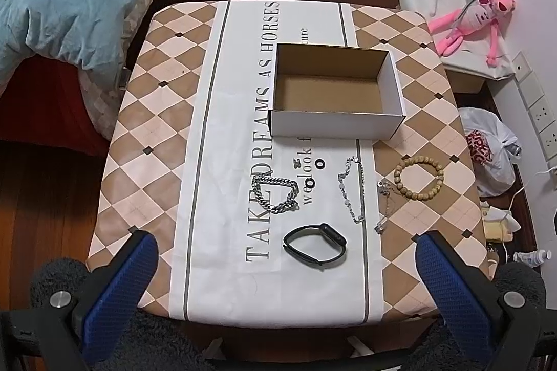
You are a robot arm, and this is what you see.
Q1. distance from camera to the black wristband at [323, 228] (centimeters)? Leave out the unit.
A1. 37.5

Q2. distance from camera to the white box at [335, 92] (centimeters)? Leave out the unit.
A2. 48.6

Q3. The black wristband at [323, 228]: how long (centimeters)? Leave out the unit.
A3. 7.6

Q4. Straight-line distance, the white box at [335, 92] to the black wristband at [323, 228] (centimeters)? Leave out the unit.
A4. 21.7

